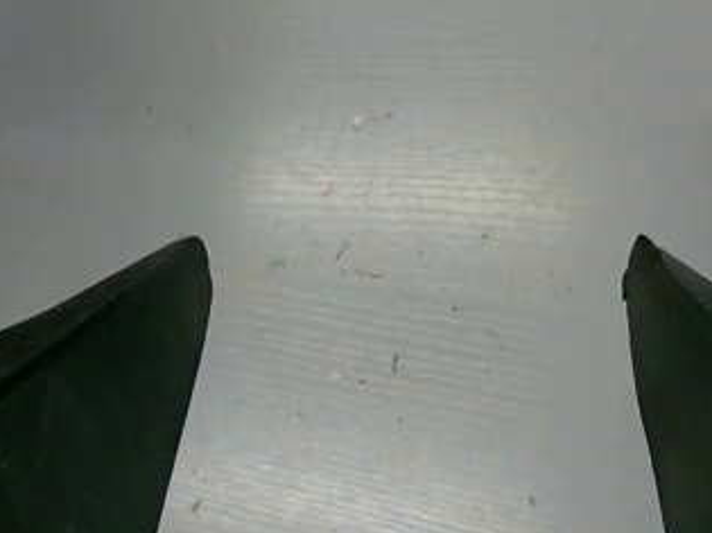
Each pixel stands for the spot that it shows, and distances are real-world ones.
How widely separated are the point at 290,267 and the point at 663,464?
27.4 centimetres

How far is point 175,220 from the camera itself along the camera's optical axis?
1.361ft

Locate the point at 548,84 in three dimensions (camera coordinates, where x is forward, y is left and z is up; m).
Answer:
(0.347, -0.077, 0.073)

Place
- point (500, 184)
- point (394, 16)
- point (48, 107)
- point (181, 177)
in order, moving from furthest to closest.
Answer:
point (48, 107)
point (181, 177)
point (394, 16)
point (500, 184)

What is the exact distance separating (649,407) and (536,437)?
0.213 meters

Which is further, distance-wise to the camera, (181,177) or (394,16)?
(181,177)

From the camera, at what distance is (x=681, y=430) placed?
0.115m

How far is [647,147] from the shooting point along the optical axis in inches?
12.96

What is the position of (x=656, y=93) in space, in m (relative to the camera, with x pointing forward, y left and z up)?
(0.329, -0.116, 0.066)

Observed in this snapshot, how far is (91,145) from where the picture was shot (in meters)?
0.437

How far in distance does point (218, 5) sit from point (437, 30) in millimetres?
112

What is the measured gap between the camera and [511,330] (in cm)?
34.8

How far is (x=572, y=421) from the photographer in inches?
13.23

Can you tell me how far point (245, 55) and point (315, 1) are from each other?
0.041m

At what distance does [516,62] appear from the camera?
1.157 ft

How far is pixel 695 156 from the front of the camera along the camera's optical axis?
0.322 m

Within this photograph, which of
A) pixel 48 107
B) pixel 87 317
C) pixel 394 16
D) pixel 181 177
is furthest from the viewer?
pixel 48 107

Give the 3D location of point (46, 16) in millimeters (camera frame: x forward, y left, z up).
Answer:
(456, 157, 127)

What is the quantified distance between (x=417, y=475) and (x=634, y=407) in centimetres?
8.9

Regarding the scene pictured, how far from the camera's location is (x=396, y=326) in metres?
0.367

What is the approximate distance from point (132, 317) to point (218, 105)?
0.302 meters

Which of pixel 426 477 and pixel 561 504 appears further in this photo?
pixel 426 477
